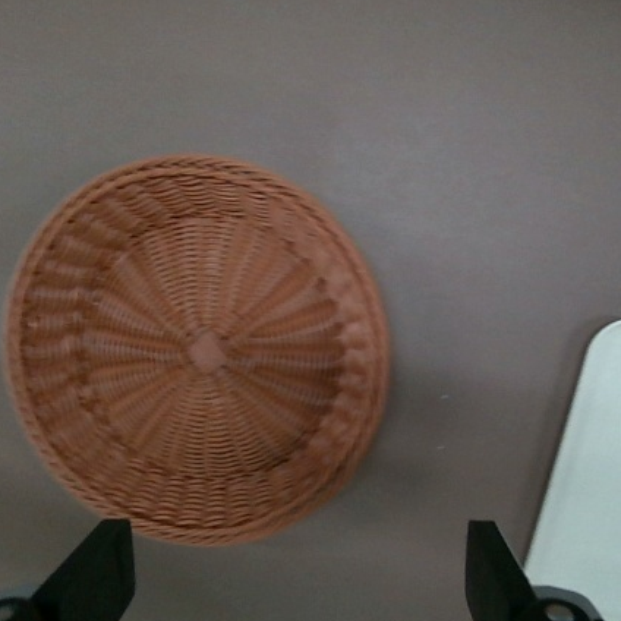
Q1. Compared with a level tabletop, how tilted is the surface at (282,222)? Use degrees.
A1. 57

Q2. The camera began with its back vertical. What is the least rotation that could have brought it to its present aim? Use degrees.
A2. 81

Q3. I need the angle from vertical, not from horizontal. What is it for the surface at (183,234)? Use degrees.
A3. 87

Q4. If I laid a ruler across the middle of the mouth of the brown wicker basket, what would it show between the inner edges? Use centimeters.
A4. 27

